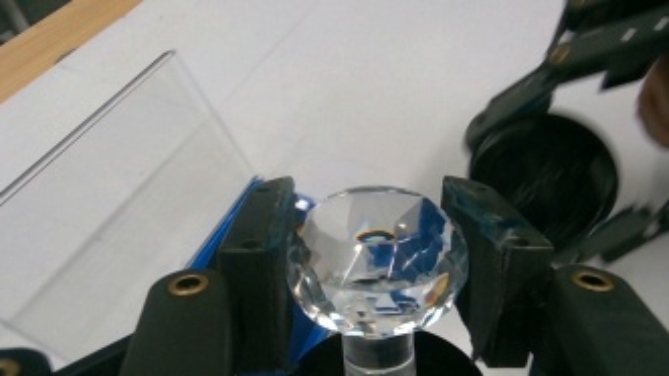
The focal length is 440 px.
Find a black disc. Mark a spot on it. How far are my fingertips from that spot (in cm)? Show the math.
Where the fingertips would meet: pixel (365, 223), depth ~ 10.8 cm
Black disc: pixel (542, 160), depth ~ 16.5 cm
Ahead = object depth - fingertip depth = 16.5 - 10.8 = 5.7 cm
Right of the fingertips ~ 7.0 cm
Down from the fingertips ~ -2.7 cm
Distance = sqrt(ahead**2 + right**2 + down**2) = sqrt(5.7**2 + 7.0**2 + (-2.7)**2) = 9.4 cm
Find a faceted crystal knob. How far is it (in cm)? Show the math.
Pixel: (352, 300)
Edges: (293, 244), (437, 319)
Span in pixels = sqrt((437 - 293)**2 + (319 - 244)**2) = 162 px
Actual span ~ 3.3 cm
Distance from the camera = focal length * actual span / span in pixels = 440 * 3.3 / 162 = 9.0 cm
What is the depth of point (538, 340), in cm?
8.2
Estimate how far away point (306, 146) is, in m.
0.302
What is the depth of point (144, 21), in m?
0.388
